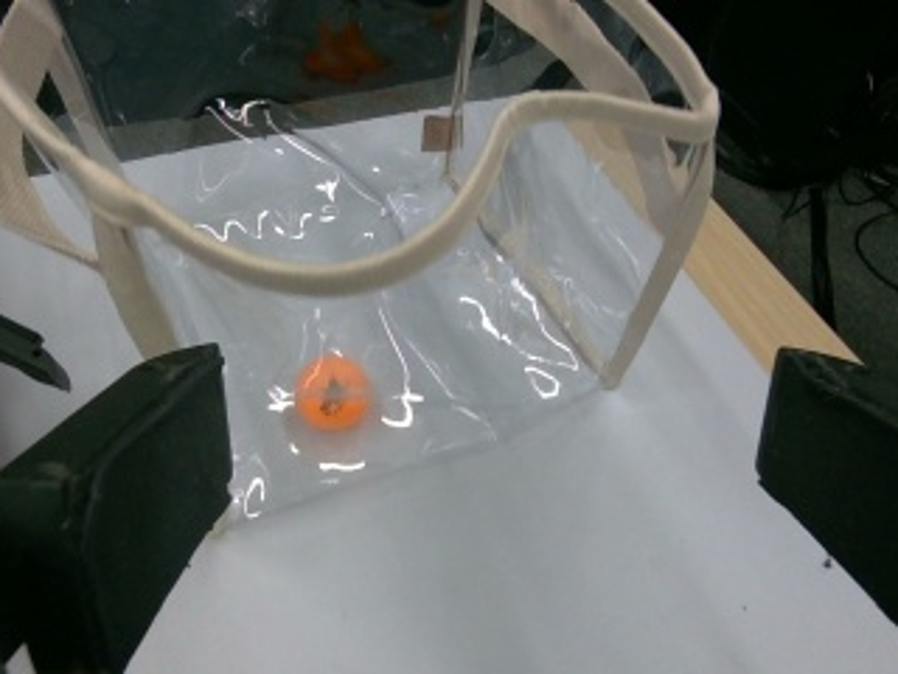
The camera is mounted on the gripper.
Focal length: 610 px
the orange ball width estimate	0.038m.
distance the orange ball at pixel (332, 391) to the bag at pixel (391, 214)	0.158m.
